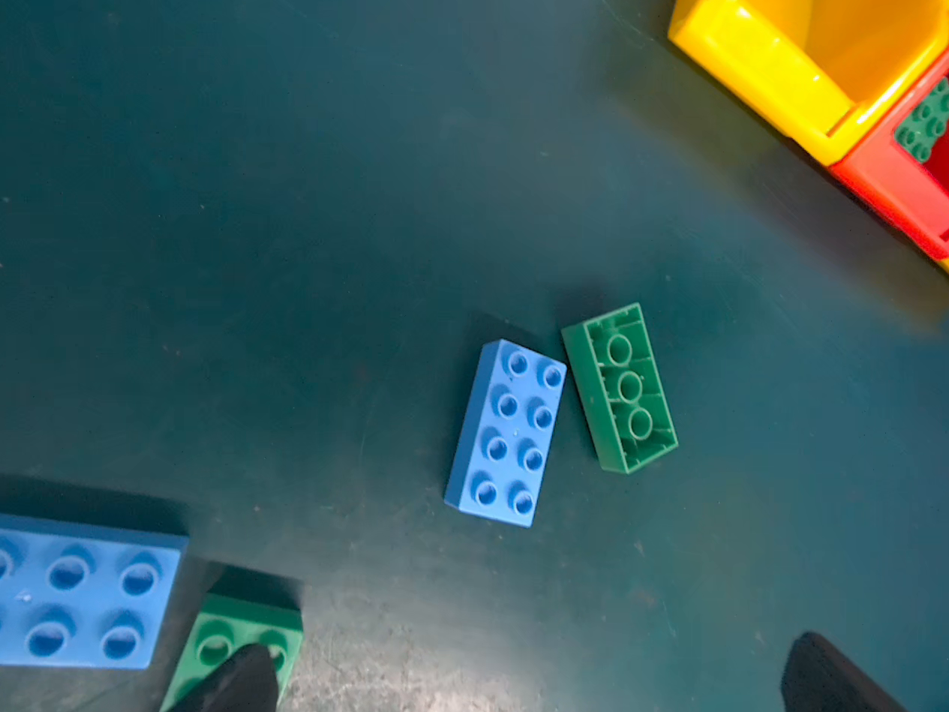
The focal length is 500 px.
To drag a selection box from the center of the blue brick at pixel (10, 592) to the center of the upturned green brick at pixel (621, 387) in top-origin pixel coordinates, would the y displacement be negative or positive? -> Negative
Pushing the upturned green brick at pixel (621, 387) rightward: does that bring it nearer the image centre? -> No
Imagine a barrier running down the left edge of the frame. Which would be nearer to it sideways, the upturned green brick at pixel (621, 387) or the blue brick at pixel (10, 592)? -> The blue brick
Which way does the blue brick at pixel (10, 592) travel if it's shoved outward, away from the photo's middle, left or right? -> Left
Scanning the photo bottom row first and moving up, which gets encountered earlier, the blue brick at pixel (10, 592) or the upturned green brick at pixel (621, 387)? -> The blue brick
